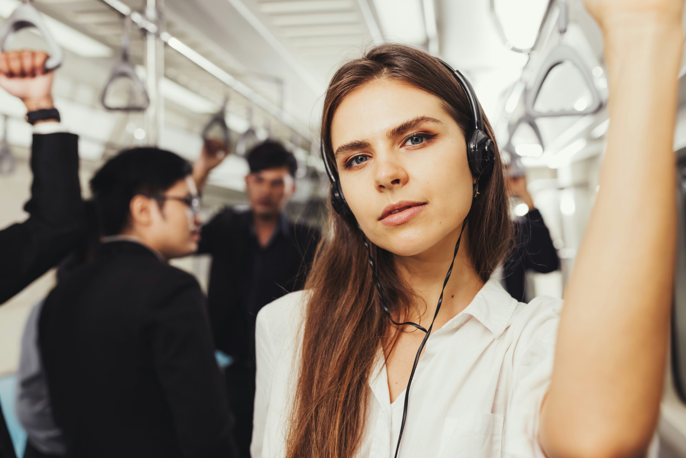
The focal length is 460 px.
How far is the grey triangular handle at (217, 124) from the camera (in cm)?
280.7
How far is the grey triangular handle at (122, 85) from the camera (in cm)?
193.7
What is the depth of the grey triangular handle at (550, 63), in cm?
172.9
